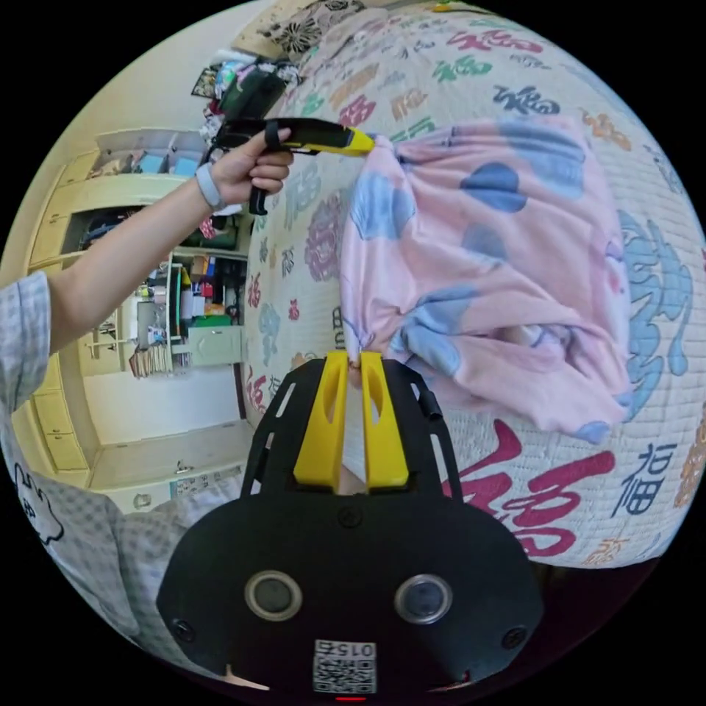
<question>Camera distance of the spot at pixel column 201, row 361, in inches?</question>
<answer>63.9 in</answer>
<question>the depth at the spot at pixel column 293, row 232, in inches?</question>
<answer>14.4 in</answer>
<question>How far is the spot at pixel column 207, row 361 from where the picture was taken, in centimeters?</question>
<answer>167.5 cm</answer>
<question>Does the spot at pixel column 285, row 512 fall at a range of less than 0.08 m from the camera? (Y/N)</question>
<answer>Y</answer>
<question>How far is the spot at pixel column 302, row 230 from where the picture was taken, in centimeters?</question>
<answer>34.0 cm</answer>
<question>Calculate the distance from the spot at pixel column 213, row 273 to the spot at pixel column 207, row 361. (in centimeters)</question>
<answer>83.5 cm</answer>
